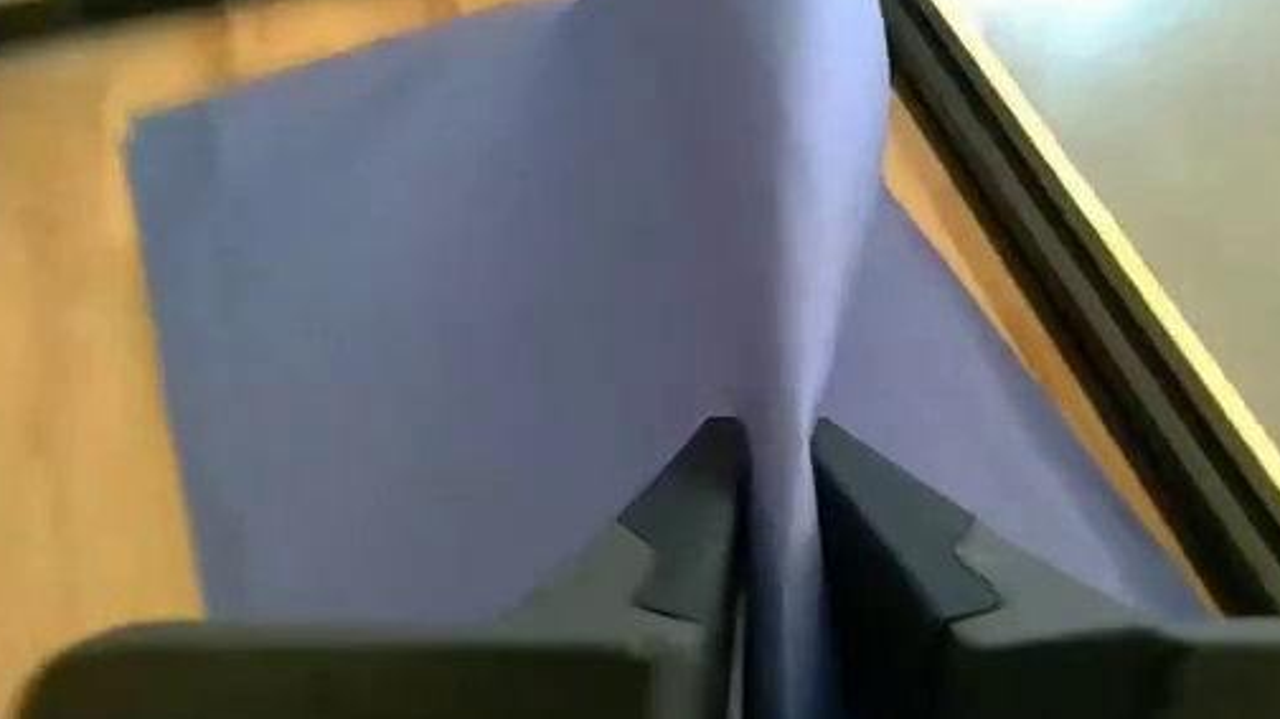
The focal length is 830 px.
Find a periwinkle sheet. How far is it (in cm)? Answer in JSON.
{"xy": [519, 290], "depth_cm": 24.9}
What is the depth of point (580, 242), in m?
0.252
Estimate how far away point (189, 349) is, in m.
0.245
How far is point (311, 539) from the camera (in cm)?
21.7
